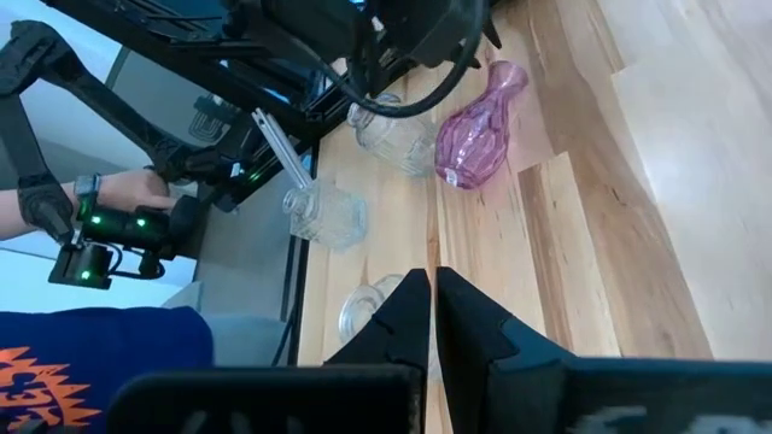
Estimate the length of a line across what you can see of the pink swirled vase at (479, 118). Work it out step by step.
Real size: about 12.6 cm
Opposite edges: (460, 187), (496, 61)
Apparent size = sqrt((496 - 460)^2 + (187 - 61)^2) = 131 px
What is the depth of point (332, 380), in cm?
3.5
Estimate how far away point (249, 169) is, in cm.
76.6
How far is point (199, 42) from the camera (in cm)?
48.0
